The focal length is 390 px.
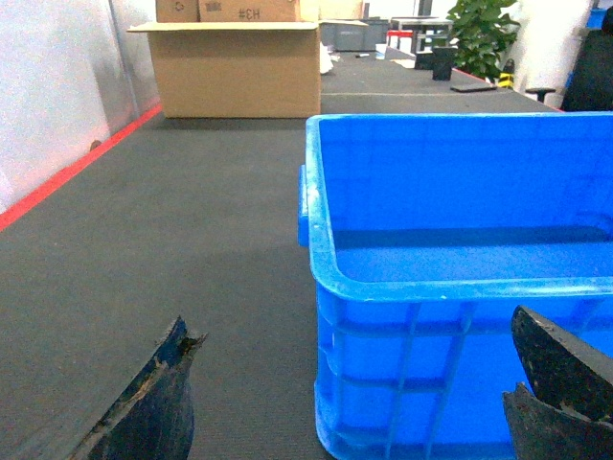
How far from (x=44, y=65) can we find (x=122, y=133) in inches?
9.98

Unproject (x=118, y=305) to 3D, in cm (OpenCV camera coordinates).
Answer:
(-21.7, 7.3, 43.0)

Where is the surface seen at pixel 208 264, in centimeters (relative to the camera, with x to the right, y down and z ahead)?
(-13.3, 3.3, 49.2)

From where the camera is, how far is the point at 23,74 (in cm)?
70.7

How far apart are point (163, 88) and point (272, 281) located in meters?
0.83

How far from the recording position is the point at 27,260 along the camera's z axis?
509 millimetres

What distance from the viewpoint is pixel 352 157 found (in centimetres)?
47.1

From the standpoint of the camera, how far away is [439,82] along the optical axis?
5.334ft

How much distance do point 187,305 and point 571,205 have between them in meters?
0.51

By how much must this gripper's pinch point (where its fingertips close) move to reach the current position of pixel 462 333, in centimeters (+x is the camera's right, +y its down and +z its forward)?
(7.0, 2.7, 10.5)

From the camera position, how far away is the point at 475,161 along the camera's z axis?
0.48 metres

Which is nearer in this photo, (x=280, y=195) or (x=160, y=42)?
(x=280, y=195)

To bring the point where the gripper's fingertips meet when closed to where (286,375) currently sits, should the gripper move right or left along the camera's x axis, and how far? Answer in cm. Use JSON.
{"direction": "left", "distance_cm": 3.2}

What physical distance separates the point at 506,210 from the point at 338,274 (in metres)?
0.41

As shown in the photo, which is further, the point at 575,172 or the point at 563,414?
the point at 575,172

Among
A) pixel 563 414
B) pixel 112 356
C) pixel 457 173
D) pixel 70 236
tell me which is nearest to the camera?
pixel 563 414

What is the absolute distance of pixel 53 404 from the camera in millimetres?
325

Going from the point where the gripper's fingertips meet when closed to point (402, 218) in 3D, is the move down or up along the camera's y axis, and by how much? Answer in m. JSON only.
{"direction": "up", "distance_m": 0.051}

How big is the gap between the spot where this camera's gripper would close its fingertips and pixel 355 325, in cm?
11.1

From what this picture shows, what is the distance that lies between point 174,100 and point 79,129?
283 millimetres

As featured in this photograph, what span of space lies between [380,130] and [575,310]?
30.7 cm

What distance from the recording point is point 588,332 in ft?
0.69

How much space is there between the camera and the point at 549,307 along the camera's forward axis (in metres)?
0.20

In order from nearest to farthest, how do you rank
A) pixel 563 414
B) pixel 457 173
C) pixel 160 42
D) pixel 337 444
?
1. pixel 563 414
2. pixel 337 444
3. pixel 457 173
4. pixel 160 42

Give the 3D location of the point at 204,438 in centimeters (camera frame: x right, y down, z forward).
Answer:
(-8.4, 15.3, 29.7)

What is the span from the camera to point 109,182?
0.73 meters

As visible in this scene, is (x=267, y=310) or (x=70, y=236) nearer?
(x=267, y=310)
